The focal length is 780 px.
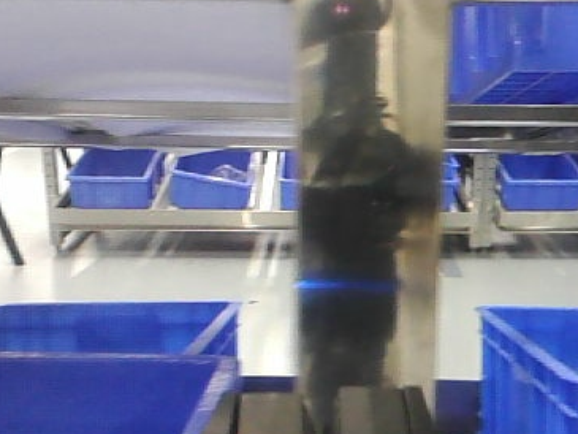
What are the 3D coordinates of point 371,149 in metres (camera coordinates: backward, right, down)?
(-0.233, 0.025, -0.020)

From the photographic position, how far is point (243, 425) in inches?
4.35

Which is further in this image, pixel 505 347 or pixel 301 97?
pixel 505 347

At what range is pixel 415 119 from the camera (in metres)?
0.22

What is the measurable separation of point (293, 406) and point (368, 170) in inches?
5.22

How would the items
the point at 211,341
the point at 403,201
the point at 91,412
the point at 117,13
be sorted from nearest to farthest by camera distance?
the point at 403,201
the point at 117,13
the point at 91,412
the point at 211,341

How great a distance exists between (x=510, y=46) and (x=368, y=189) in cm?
41.5

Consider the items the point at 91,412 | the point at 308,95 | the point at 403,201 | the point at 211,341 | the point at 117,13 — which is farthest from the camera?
the point at 211,341

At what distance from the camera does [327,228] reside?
0.21 m

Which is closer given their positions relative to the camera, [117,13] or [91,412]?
[117,13]

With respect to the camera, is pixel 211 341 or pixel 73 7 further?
pixel 211 341

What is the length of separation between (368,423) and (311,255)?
4.46 inches

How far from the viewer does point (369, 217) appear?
25.2 cm

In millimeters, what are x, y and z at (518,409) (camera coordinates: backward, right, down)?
(-738, 220, 184)

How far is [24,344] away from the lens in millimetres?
947

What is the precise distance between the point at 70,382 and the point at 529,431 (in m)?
0.40

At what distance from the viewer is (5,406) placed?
1.857 feet

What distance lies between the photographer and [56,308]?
0.96 meters

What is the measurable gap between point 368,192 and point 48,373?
1.269ft

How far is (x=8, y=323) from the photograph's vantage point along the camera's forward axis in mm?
932

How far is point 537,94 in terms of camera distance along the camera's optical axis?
68.2 centimetres

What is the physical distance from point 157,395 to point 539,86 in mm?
392

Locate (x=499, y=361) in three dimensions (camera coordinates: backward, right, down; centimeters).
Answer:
(-80.6, 22.0, 15.1)
